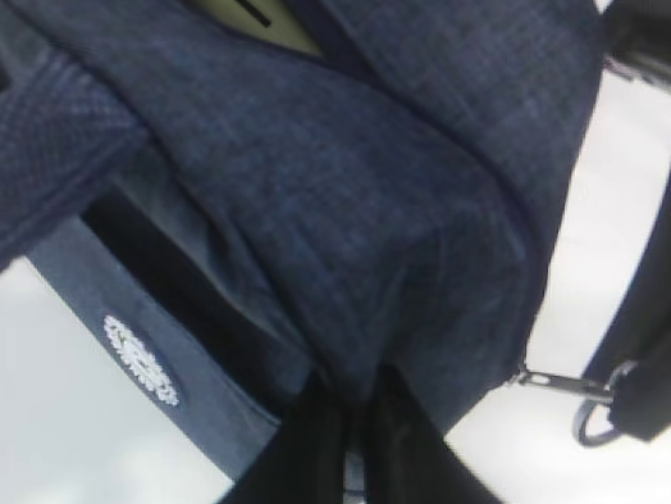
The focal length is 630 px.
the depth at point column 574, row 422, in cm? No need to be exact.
24
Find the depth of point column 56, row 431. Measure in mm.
222
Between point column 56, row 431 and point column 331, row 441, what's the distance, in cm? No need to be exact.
17
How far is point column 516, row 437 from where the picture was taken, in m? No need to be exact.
0.23
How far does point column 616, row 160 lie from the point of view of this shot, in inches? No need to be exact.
12
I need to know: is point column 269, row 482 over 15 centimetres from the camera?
nope
